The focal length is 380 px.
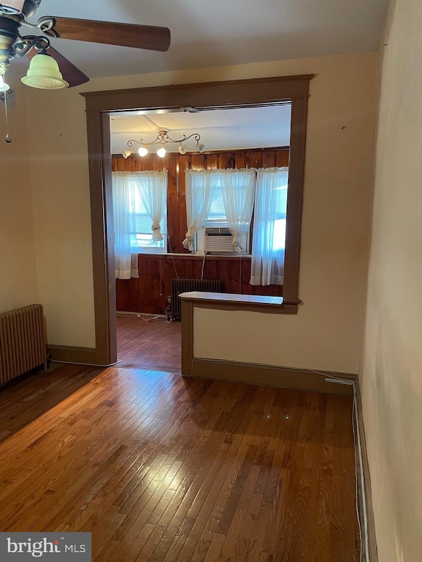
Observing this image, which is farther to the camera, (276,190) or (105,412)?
(276,190)

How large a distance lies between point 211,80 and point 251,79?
325 millimetres

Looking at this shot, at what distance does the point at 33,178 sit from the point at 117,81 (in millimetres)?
1204

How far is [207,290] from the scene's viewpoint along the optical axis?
5727 mm

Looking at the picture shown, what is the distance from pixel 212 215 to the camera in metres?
5.92

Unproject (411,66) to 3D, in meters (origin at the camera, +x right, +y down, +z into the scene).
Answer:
(0.67, -0.72, 1.27)

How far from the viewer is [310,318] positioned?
3.14 meters

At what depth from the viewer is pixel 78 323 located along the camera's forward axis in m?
3.75

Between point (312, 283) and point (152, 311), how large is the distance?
3.56 m

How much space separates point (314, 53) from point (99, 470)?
3140 mm

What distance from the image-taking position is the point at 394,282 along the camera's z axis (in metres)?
1.42

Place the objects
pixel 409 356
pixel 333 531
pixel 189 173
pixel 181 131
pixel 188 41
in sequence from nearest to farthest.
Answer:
pixel 409 356, pixel 333 531, pixel 188 41, pixel 181 131, pixel 189 173

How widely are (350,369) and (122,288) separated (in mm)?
4138

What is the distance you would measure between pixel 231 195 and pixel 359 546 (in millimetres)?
4735

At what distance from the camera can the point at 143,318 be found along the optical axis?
592 cm

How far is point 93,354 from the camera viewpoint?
3729mm

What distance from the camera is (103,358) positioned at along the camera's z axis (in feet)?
12.2

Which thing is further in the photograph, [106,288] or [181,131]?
[181,131]

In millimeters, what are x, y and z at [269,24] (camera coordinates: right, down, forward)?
(363, -1601, 2369)

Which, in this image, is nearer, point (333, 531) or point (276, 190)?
point (333, 531)

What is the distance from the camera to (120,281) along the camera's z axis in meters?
6.25

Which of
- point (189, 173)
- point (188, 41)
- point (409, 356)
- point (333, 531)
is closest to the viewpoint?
point (409, 356)

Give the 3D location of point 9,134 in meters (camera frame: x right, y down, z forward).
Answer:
(-1.78, -1.29, 3.36)
